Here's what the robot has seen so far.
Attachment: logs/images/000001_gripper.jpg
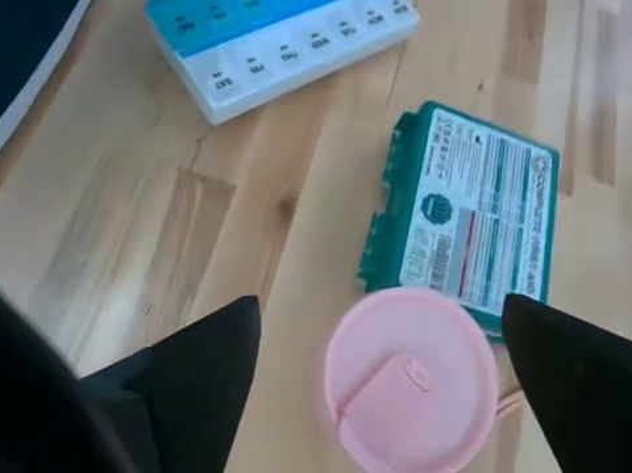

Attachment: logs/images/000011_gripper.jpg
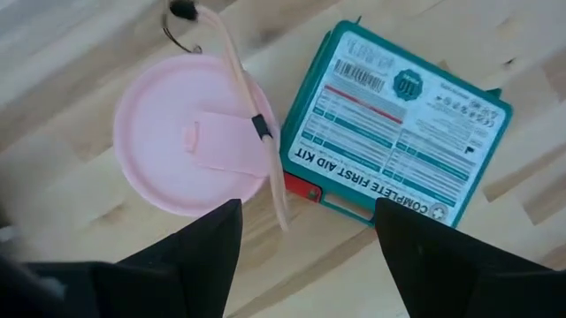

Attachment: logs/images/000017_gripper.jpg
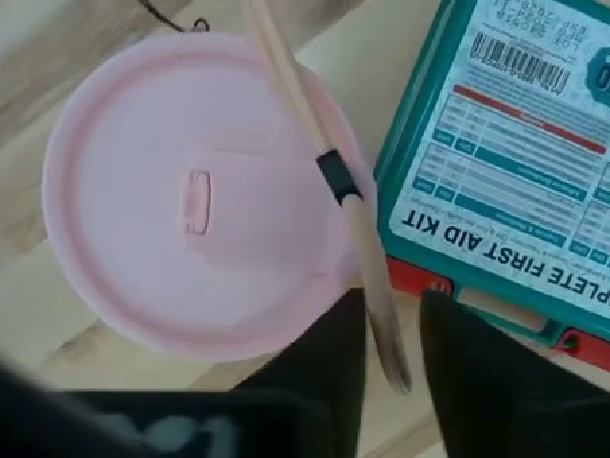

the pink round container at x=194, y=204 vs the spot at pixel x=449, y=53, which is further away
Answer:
the spot at pixel x=449, y=53
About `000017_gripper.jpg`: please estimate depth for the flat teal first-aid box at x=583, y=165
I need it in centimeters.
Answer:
approx. 14.7 cm
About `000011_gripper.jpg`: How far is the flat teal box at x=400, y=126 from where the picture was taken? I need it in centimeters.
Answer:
approx. 20.0 cm
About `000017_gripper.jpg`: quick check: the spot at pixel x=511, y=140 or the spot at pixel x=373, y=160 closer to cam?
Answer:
the spot at pixel x=511, y=140
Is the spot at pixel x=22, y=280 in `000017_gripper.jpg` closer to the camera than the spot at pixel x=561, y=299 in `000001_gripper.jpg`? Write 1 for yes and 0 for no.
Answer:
1
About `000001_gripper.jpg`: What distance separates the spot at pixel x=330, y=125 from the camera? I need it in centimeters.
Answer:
approx. 33.1 cm
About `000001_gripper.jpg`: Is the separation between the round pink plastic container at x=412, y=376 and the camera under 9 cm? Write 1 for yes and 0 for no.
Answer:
0
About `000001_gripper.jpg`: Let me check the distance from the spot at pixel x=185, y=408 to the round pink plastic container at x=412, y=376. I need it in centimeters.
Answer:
approx. 15.3 cm
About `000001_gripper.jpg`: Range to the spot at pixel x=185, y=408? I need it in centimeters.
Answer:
approx. 6.9 cm
